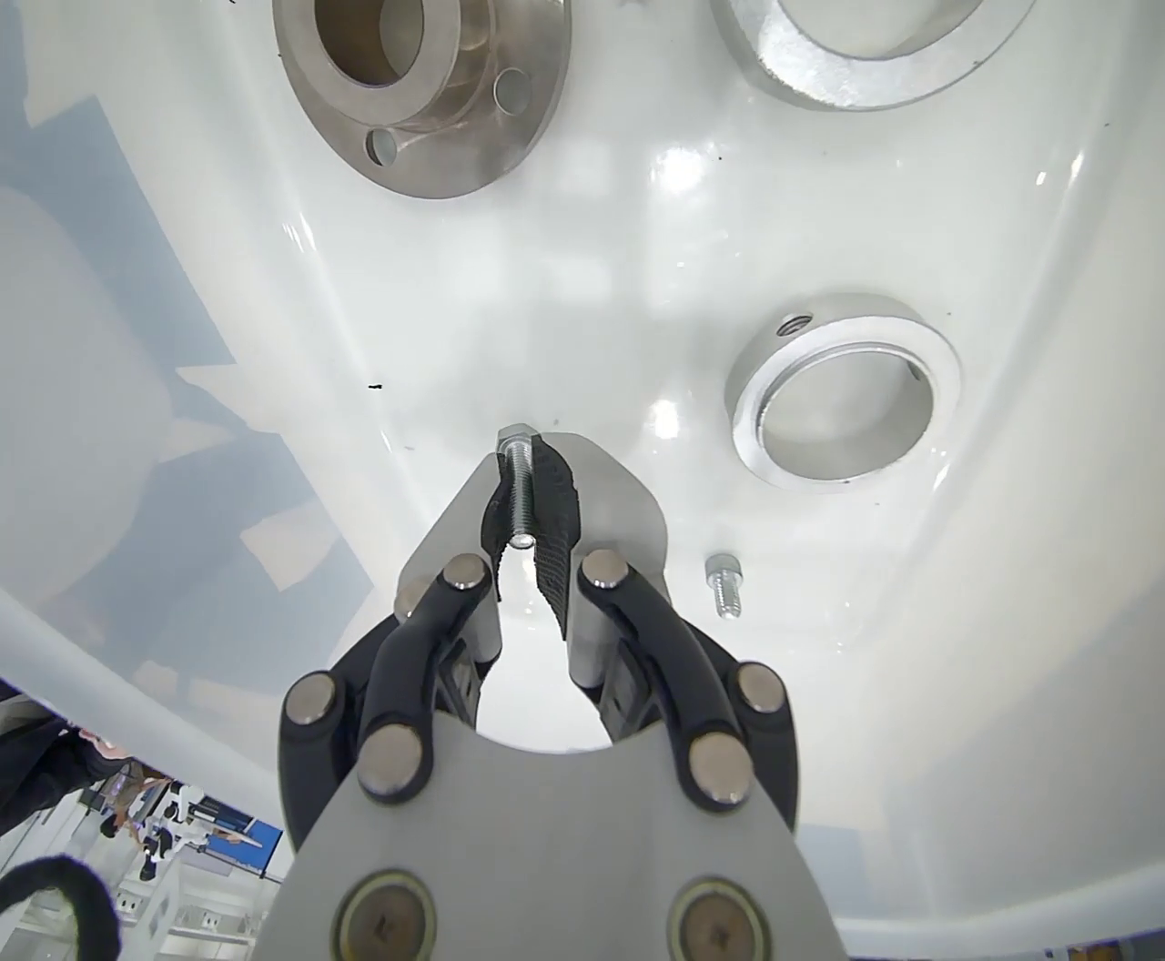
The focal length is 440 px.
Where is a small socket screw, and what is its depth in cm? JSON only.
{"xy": [724, 583], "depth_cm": 15.0}
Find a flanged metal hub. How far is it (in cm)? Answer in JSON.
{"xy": [420, 88], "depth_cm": 6.6}
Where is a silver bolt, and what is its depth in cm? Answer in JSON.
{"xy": [517, 492], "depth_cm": 12.4}
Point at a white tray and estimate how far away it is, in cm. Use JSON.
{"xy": [584, 271], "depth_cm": 10.2}
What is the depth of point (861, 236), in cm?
8.6
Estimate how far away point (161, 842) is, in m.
4.111
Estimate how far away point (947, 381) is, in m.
0.089
